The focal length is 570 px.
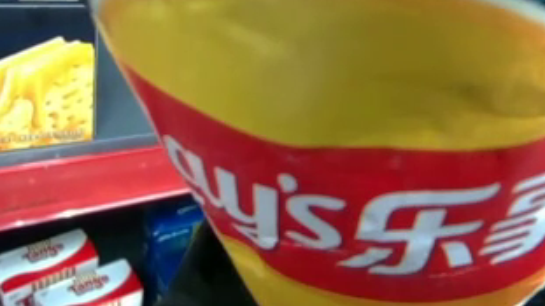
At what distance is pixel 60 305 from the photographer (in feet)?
2.362

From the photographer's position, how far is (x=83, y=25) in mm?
365

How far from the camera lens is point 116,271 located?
30.11 inches

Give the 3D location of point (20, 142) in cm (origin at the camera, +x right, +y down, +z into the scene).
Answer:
(-16.6, -0.7, 40.9)

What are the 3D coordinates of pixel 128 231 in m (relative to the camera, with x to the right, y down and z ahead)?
(-0.206, 0.115, 0.878)

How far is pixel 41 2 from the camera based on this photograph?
34.8 cm

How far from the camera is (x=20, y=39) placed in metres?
0.357

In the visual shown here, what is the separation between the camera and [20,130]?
1.319 ft

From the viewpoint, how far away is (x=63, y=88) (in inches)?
15.47

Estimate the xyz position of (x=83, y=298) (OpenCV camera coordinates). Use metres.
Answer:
(-0.223, 0.174, 0.732)

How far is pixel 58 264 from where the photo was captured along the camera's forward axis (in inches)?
29.59

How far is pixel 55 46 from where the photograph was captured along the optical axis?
1.208 ft
